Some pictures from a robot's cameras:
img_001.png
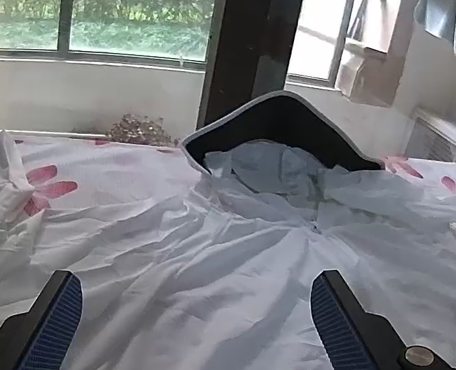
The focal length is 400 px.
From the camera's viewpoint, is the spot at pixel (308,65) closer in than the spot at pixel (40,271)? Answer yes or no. no
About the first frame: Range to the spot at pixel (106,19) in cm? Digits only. 172
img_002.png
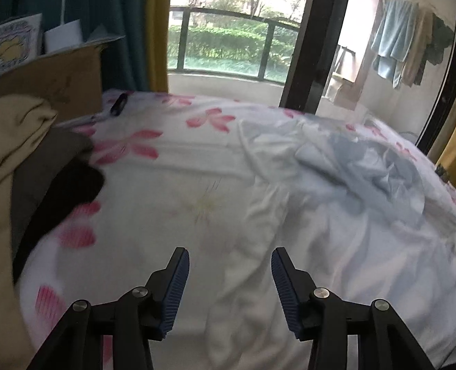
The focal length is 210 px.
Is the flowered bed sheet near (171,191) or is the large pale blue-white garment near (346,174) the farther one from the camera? large pale blue-white garment
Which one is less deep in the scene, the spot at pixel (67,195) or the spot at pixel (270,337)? spot at pixel (270,337)
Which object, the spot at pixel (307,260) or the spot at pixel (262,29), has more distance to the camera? spot at pixel (262,29)
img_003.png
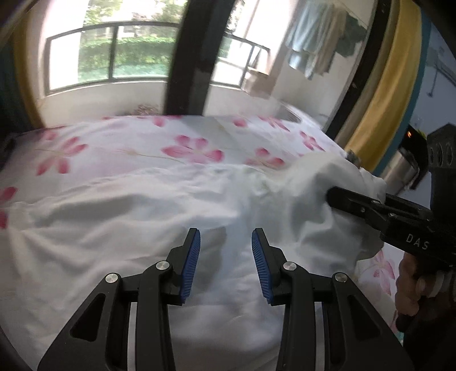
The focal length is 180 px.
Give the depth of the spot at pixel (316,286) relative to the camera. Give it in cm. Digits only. 6
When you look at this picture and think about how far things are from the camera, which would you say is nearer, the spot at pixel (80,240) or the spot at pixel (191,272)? spot at pixel (191,272)
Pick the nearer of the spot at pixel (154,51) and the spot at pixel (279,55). spot at pixel (154,51)
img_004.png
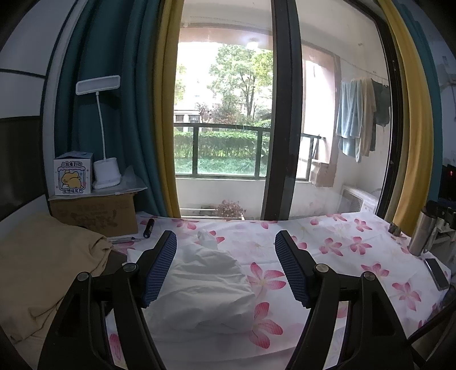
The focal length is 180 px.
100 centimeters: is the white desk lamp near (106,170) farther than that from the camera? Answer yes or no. no
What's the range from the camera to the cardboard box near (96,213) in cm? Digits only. 37
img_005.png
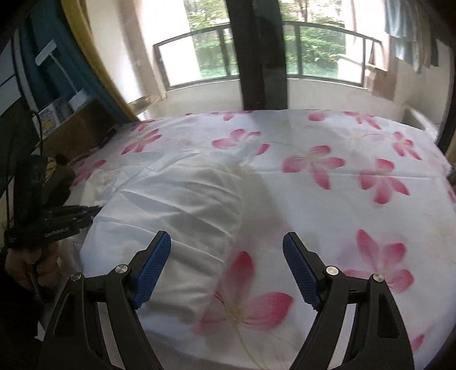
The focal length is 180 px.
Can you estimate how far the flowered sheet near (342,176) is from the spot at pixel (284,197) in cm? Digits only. 10
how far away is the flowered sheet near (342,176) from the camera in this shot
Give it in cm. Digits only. 21
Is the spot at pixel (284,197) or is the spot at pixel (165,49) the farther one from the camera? spot at pixel (165,49)
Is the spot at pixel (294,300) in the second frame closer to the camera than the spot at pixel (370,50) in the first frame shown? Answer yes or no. yes
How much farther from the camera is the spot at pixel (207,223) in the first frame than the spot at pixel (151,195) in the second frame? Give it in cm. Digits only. 19
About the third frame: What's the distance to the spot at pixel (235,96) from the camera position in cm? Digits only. 184
